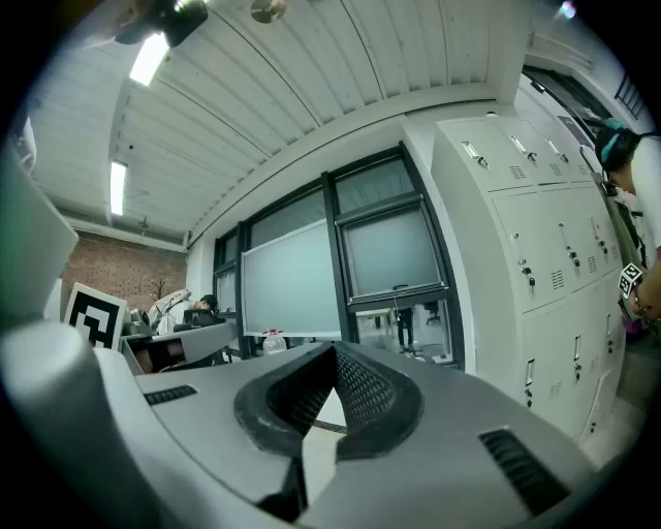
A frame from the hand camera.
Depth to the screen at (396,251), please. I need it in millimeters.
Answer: 1293
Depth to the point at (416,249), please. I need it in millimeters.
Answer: 1215
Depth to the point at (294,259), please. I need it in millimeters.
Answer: 1745
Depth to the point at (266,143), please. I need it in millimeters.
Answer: 1439
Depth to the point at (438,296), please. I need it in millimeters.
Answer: 1030
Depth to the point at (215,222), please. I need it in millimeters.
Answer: 2284
